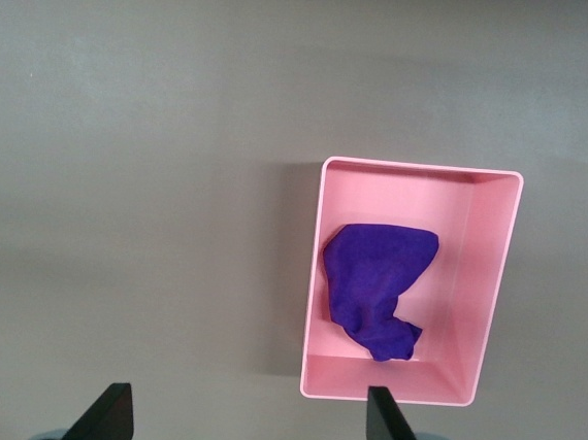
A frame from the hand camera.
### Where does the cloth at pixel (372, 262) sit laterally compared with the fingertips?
Right 146 mm

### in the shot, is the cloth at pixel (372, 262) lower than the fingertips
No

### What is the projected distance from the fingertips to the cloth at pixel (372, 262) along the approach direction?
About 403 mm

